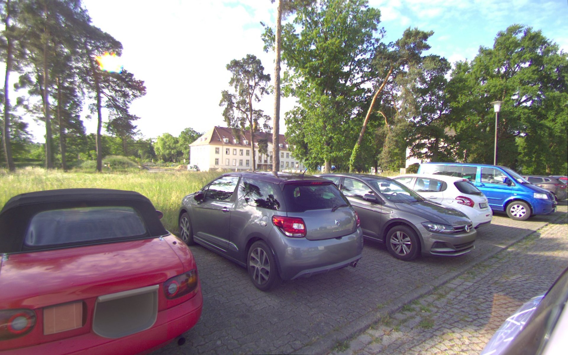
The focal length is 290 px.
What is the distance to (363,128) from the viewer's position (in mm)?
40638

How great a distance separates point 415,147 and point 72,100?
52.1 meters

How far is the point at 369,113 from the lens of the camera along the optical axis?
40283 millimetres

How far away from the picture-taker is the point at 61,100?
39597mm

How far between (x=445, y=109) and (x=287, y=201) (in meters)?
58.0

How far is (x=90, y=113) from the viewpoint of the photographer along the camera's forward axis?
37.0 m

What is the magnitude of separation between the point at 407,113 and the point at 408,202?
38.4 m

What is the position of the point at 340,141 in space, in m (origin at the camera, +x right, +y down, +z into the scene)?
(9.09, -4.68, 44.34)

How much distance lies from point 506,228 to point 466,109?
4346 centimetres

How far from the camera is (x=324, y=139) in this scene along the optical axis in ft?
140

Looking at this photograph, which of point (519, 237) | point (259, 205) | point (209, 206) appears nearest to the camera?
point (259, 205)

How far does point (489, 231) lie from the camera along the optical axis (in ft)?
26.1

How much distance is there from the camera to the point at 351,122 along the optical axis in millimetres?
42163

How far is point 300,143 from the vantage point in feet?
232

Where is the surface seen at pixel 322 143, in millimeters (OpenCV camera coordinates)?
(6272, -4335, 43744)

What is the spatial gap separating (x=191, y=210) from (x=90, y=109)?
3977cm

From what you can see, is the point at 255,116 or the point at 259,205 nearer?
the point at 259,205

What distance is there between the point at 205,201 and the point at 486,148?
50.8m

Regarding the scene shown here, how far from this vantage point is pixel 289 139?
224 feet

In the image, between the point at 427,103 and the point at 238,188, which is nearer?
the point at 238,188

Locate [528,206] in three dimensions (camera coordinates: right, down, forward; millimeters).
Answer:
(8706, 1076, 10300)

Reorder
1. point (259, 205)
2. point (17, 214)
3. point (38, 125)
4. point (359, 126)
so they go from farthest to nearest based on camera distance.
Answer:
point (38, 125)
point (359, 126)
point (259, 205)
point (17, 214)

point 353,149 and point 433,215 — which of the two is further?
point 353,149
